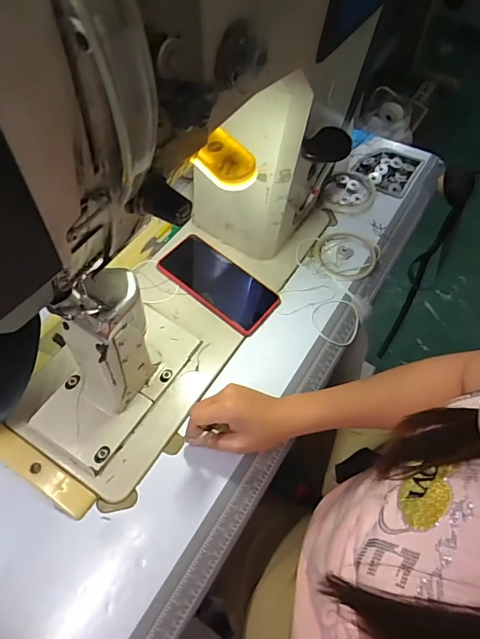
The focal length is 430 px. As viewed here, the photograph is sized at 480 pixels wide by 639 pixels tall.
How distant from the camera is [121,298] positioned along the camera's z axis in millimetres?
377

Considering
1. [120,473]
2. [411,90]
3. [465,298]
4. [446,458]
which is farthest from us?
[411,90]

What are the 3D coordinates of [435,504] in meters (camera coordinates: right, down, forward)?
(0.134, 0.127, 0.292)

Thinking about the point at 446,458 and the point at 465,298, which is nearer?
the point at 446,458

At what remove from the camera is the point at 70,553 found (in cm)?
42.9

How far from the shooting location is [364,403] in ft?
1.54

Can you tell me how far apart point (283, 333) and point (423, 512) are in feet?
0.98

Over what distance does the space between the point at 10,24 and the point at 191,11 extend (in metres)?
0.09

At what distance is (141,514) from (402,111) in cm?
185.4

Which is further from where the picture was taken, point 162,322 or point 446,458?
point 162,322

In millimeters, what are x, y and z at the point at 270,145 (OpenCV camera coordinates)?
(33, -187, 457)

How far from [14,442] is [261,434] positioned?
0.27 metres

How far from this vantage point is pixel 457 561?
0.25 m

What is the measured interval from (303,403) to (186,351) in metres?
0.16

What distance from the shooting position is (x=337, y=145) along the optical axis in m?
0.45

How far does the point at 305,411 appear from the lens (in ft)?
1.52

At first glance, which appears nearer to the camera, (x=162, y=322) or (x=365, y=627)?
(x=365, y=627)

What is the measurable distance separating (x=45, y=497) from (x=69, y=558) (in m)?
0.07

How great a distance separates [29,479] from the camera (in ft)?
1.50

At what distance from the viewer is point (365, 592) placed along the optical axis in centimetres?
27.9

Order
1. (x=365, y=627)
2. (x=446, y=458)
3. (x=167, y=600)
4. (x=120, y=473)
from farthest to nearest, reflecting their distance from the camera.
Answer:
(x=120, y=473)
(x=167, y=600)
(x=446, y=458)
(x=365, y=627)

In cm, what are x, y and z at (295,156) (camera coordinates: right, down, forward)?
(6.1, -18.0, 46.8)

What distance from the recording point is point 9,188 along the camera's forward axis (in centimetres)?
18.0
